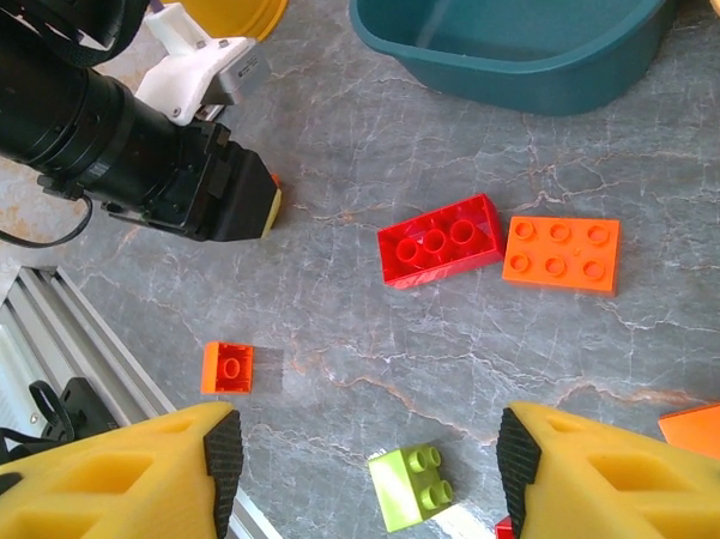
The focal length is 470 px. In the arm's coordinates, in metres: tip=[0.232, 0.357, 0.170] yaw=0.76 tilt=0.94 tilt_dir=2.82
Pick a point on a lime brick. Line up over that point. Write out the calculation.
Lime brick: at (407, 485)
Going straight down, the gripper lands at: (550, 416)
Offset right in the image: about -0.058 m
Offset up in the image: about -0.029 m
Image right, in the arm's axes = (cos(yaw), sin(yaw)) = (cos(0.76), sin(0.76)) = (0.725, 0.689)
Image up, in the arm's axes = (-sin(yaw), cos(yaw)) = (-0.689, 0.725)
Move = offset right * image right + offset up * image up = -0.058 * (0.725, 0.689) + (-0.029) * (-0.689, 0.725) = (-0.022, -0.061) m
New position = tip + move = (0.232, 0.357) + (-0.022, -0.061) = (0.210, 0.296) m
Distance to move = sqrt((-0.022)^2 + (-0.061)^2) = 0.065 m
Already lined up (within 0.02 m)? 0.065 >= 0.02, so no
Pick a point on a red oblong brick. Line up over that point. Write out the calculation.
Red oblong brick: at (441, 240)
Going straight down, the gripper lands at: (550, 416)
Offset right in the image: about -0.042 m
Offset up in the image: about 0.089 m
Image right, in the arm's axes = (cos(yaw), sin(yaw)) = (cos(0.76), sin(0.76)) = (0.725, 0.689)
Image up, in the arm's axes = (-sin(yaw), cos(yaw)) = (-0.689, 0.725)
Move = offset right * image right + offset up * image up = -0.042 * (0.725, 0.689) + 0.089 * (-0.689, 0.725) = (-0.092, 0.036) m
New position = tip + move = (0.232, 0.357) + (-0.092, 0.036) = (0.140, 0.393) m
Distance to move = sqrt((-0.092)^2 + 0.036^2) = 0.099 m
Already lined up (within 0.02 m)? 0.099 >= 0.02, so no
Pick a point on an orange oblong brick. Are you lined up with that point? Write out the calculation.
Orange oblong brick: at (561, 253)
Going straight down, the gripper lands at: (550, 416)
Offset right in the image: about 0.018 m
Offset up in the image: about 0.070 m
Image right, in the arm's axes = (cos(yaw), sin(yaw)) = (cos(0.76), sin(0.76)) = (0.725, 0.689)
Image up, in the arm's axes = (-sin(yaw), cos(yaw)) = (-0.689, 0.725)
Move = offset right * image right + offset up * image up = 0.018 * (0.725, 0.689) + 0.070 * (-0.689, 0.725) = (-0.035, 0.063) m
New position = tip + move = (0.232, 0.357) + (-0.035, 0.063) = (0.197, 0.420) m
Distance to move = sqrt((-0.035)^2 + 0.063^2) = 0.072 m
Lined up (within 0.02 m)? 0.072 >= 0.02, so no
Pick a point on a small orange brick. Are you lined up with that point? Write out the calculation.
Small orange brick: at (228, 368)
Going straight down, the gripper lands at: (550, 416)
Offset right in the image: about -0.198 m
Offset up in the image: about 0.030 m
Image right, in the arm's axes = (cos(yaw), sin(yaw)) = (cos(0.76), sin(0.76)) = (0.725, 0.689)
Image up, in the arm's axes = (-sin(yaw), cos(yaw)) = (-0.689, 0.725)
Move = offset right * image right + offset up * image up = -0.198 * (0.725, 0.689) + 0.030 * (-0.689, 0.725) = (-0.164, -0.115) m
New position = tip + move = (0.232, 0.357) + (-0.164, -0.115) = (0.068, 0.242) m
Distance to move = sqrt((-0.164)^2 + (-0.115)^2) = 0.200 m
Lined up (within 0.02 m)? 0.200 >= 0.02, so no
